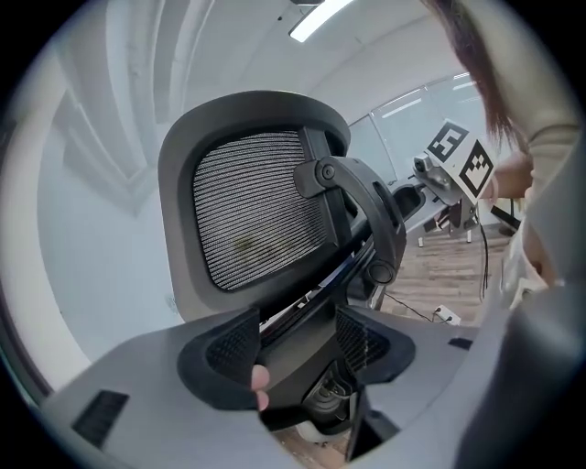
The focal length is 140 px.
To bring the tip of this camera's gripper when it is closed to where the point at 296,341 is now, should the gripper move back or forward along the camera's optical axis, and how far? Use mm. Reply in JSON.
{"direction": "back", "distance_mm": 28}

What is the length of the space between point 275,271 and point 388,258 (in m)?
0.10

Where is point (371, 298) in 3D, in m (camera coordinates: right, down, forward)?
(0.063, 0.051, 0.098)

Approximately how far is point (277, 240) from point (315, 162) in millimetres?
73

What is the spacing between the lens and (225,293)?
0.359 ft

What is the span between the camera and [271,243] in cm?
11.8

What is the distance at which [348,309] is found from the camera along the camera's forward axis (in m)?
0.08

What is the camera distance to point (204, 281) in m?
0.09

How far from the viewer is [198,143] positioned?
0.08 metres

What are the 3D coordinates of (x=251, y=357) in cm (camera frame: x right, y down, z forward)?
(-2.8, 8.0, 7.0)

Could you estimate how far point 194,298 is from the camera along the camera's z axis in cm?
9.6

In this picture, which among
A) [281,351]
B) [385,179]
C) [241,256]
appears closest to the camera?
[281,351]

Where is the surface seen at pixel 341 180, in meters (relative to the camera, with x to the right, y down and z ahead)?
(0.036, -0.042, 0.100)

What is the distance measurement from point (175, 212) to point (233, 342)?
9.9 centimetres

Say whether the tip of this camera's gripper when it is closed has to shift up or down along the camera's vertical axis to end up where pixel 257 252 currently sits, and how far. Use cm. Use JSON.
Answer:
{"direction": "up", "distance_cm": 3.9}

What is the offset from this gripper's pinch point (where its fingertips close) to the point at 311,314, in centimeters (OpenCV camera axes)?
(0.5, 0.3, -2.1)

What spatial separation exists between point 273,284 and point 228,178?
0.331 feet

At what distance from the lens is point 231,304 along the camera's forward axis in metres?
0.10

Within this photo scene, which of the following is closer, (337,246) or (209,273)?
(209,273)

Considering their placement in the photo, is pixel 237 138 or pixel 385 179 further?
pixel 385 179

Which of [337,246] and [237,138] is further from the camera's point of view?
[337,246]

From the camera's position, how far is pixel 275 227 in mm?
120

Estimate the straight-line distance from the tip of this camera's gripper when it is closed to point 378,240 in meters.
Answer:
0.09

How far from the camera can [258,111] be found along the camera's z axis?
0.09 metres

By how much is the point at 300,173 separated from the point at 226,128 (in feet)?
0.26

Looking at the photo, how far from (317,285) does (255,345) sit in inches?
2.77

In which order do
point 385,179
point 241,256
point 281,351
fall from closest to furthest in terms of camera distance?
1. point 281,351
2. point 241,256
3. point 385,179
